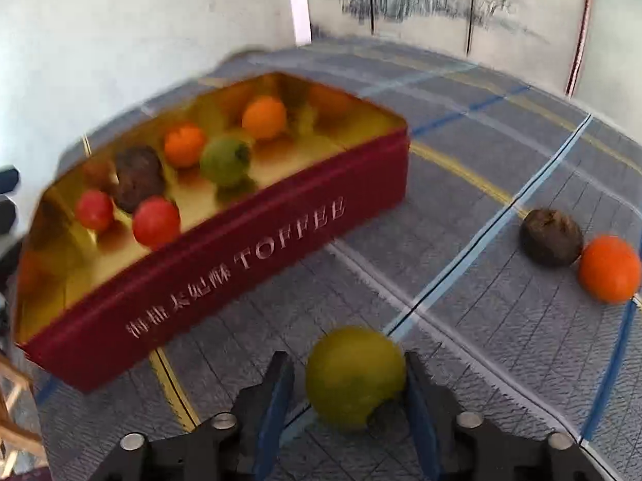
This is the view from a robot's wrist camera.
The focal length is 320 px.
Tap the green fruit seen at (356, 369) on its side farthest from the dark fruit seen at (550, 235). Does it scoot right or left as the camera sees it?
right

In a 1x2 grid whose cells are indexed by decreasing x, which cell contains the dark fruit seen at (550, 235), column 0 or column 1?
column 0

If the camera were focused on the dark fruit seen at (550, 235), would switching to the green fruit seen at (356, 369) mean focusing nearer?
yes

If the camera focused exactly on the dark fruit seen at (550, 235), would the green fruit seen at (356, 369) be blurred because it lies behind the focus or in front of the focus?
in front of the focus

